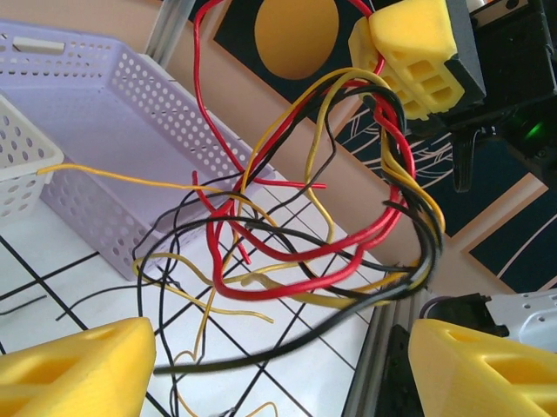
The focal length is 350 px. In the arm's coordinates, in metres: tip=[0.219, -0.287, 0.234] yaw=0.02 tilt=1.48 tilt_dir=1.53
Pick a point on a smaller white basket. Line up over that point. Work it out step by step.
Smaller white basket: at (28, 151)
Where the gripper would land: below the image
Error right in the image ≈ -0.168 m
Error up in the image ≈ 0.220 m
Image right, in the arm's axes = (cos(yaw), sin(yaw)) = (cos(0.02), sin(0.02)) = (1.000, 0.020)
Image up, in the arm's axes = (-sin(yaw), cos(yaw)) = (-0.020, 1.000)
Move = error right * image right + error up * image up = -0.168 * (1.000, 0.020) + 0.220 * (-0.020, 1.000) = (-0.172, 0.217) m
Goal = tip + move = (0.219, -0.287) + (-0.172, 0.217) = (0.047, -0.070) m
Distance to move = sqrt((-0.172)^2 + 0.217^2) = 0.277 m
Lined up before moving (within 0.02 m)? 0.277 >= 0.02, so no
